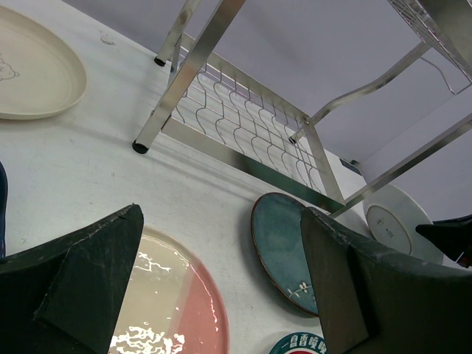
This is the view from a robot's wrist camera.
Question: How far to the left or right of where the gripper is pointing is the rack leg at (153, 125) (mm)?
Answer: 99 mm to the left, more or less.

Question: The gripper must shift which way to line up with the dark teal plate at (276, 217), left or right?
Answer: Easy: right.

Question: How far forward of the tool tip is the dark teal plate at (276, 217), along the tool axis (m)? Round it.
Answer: The dark teal plate at (276, 217): 0.18 m.

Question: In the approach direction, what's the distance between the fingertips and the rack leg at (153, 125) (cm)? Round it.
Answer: Close to 22 cm.

